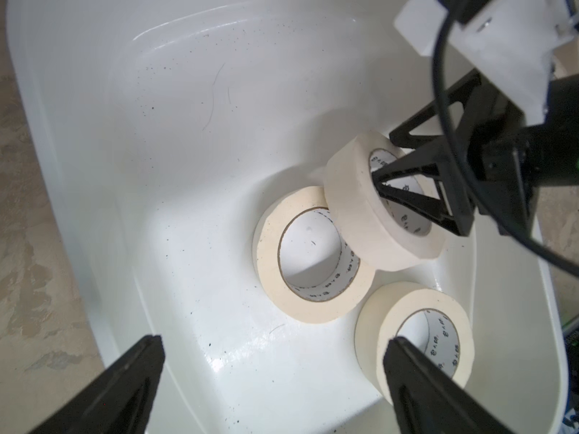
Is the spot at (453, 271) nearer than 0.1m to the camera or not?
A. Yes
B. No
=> B. No
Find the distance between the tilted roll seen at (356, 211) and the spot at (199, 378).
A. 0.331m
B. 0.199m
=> B. 0.199m
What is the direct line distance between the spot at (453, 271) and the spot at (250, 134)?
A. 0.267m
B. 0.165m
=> A. 0.267m
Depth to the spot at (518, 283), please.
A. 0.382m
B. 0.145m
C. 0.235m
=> C. 0.235m
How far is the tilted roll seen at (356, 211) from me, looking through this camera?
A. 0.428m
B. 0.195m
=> B. 0.195m
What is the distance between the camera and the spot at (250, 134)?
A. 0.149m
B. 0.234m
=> B. 0.234m
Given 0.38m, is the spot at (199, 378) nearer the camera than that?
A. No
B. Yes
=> B. Yes
